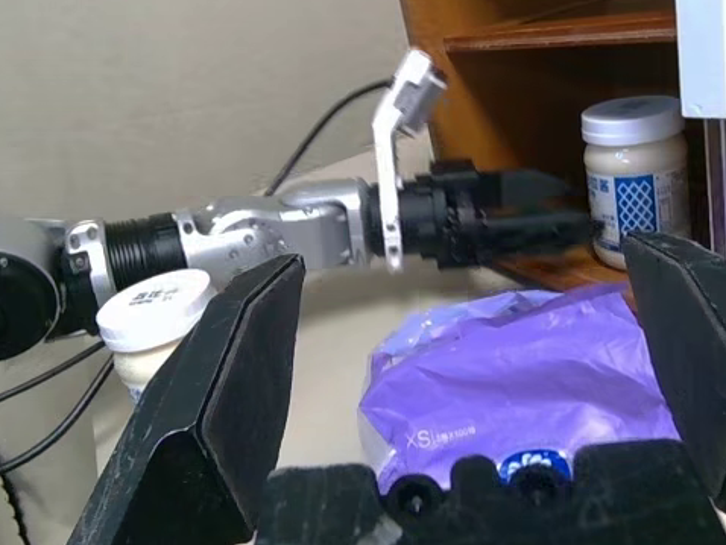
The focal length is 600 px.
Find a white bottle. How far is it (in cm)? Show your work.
Position in the image: (635, 152)
Opposite edges: (589, 186), (685, 176)
Apparent span = √((685 − 589)² + (186 − 176)²) = 97 px
Physical span ≈ 4.8 cm
Distance from the camera = focal length × physical span ÷ apparent span = 600 × 4.8 ÷ 97 = 29.7 cm
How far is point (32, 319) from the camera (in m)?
0.30
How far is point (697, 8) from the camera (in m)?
0.21
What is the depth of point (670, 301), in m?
0.09
